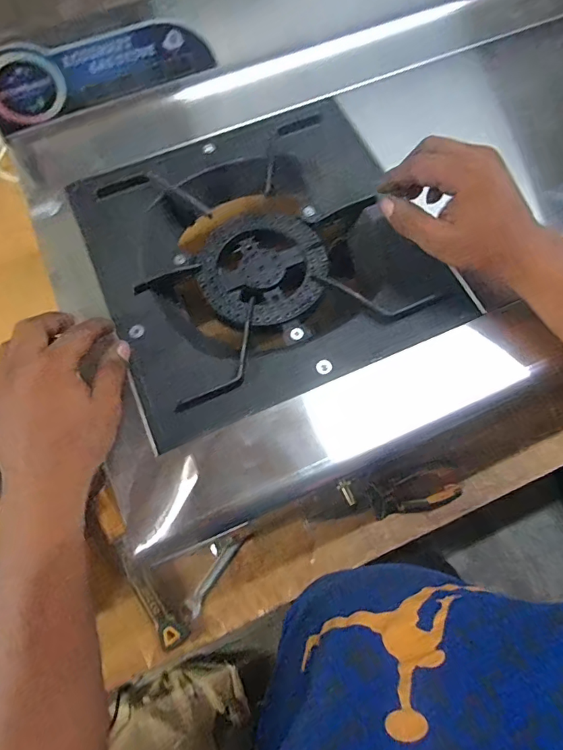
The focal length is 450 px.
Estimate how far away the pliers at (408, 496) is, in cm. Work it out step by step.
Edge pixels: (370, 507), (459, 483)
Real size across the view: about 12.8 cm
Size in the image = sqrt((459 - 370)^2 + (507 - 483)^2) = 92 px
Depth = focal length * real size / size in the image = 450 * 12.8 / 92 = 62.6 cm
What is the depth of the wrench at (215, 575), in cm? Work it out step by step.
Edge pixels: (243, 537), (191, 620)
Real size across the view: about 13.1 cm
Size in the image = sqrt((243 - 191)^2 + (620 - 537)^2) = 98 px
Depth = focal length * real size / size in the image = 450 * 13.1 / 98 = 60.2 cm
